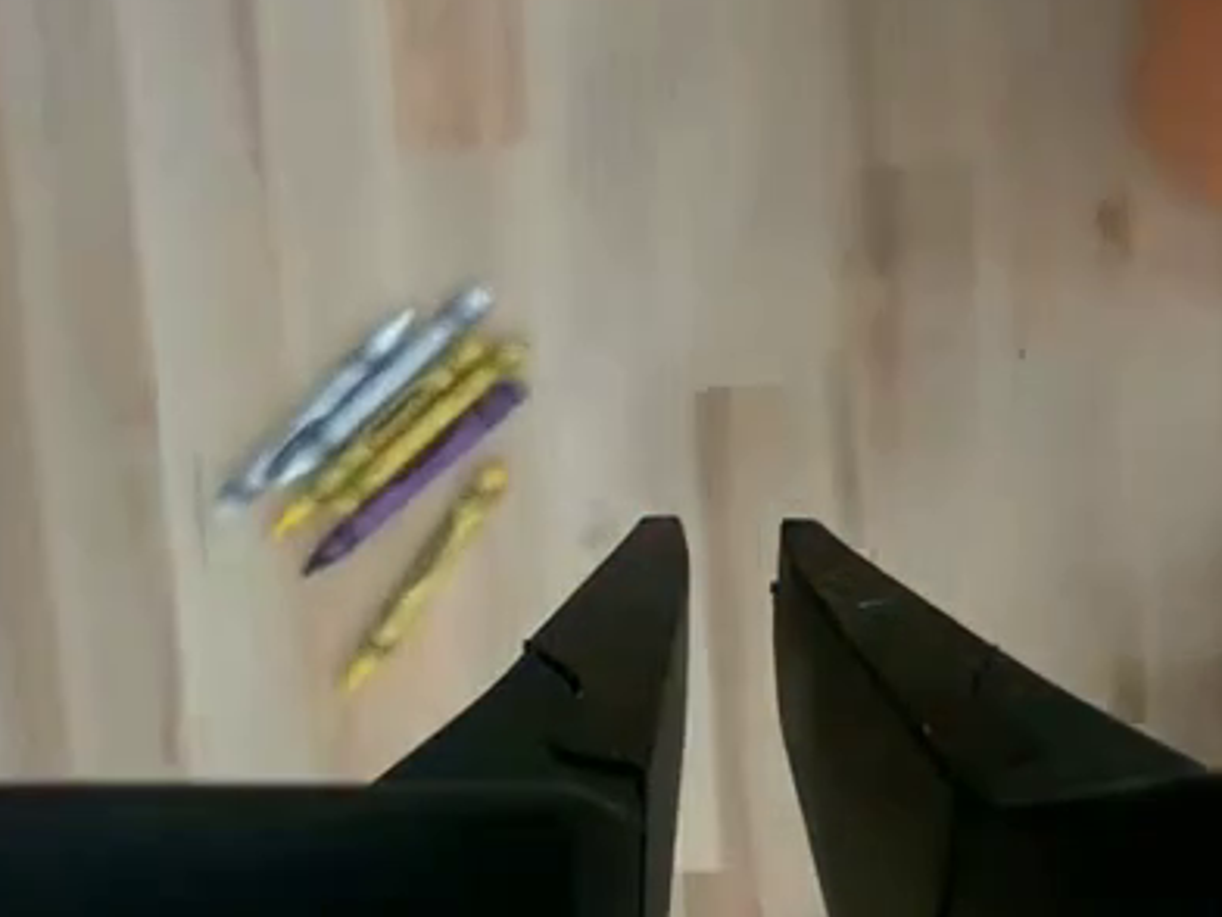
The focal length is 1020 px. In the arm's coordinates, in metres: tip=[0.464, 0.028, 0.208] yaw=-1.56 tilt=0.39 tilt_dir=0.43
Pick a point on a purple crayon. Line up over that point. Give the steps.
Purple crayon: at (494, 407)
Going straight down, the gripper lands at: (795, 462)
Offset right in the picture ≈ -0.093 m
Offset up in the picture ≈ 0.016 m
Picture right, in the arm's axes = (cos(yaw), sin(yaw)) = (cos(-1.56), sin(-1.56)) = (0.011, -1.000)
Picture up, in the arm's axes = (-sin(yaw), cos(yaw)) = (1.000, 0.011)
Move = offset right · picture right + offset up · picture up = -0.093 · (0.011, -1.000) + 0.016 · (1.000, 0.011) = (0.015, 0.093) m
New position = tip + move = (0.464, 0.028) + (0.015, 0.093) = (0.479, 0.121) m
Length of the move = √(0.015² + 0.093²) = 0.094 m
Lined up already (within 0.02 m)? 0.094 ≥ 0.02, so no
